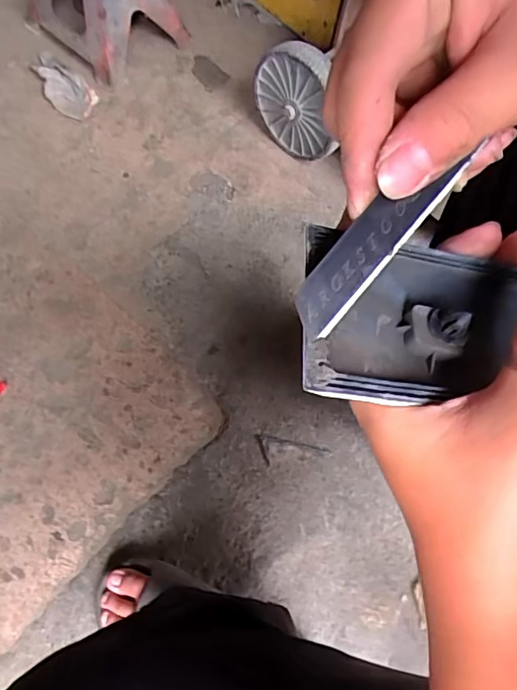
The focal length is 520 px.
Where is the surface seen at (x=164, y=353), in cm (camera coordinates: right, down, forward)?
(-14.4, 1.4, 79.8)

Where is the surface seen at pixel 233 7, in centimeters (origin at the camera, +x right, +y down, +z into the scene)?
(-5.9, -79.4, 121.6)

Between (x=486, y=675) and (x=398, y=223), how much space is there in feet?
0.474

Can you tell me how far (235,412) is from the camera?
2.509ft

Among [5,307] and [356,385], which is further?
[5,307]

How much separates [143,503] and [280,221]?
0.533 metres

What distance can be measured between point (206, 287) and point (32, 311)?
10.82 inches

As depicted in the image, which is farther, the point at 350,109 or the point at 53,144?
the point at 53,144

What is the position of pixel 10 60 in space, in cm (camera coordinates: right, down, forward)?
(-51.1, -58.5, 106.5)

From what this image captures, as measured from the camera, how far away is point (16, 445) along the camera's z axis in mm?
721

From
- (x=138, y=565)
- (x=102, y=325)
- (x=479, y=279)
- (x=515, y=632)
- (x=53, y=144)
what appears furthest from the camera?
(x=53, y=144)

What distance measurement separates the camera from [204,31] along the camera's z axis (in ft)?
3.812

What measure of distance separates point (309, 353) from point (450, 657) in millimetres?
107

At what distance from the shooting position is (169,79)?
1.081 metres

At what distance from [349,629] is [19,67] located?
118.2 centimetres

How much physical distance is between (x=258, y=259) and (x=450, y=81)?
0.732m

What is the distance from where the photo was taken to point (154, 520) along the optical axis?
2.284ft

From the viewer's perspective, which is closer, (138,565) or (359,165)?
(359,165)

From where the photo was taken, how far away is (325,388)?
17.3 cm

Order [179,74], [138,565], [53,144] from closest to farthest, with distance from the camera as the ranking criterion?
[138,565]
[53,144]
[179,74]

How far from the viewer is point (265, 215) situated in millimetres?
934

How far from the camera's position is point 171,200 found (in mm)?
936

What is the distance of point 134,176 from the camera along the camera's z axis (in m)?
0.950
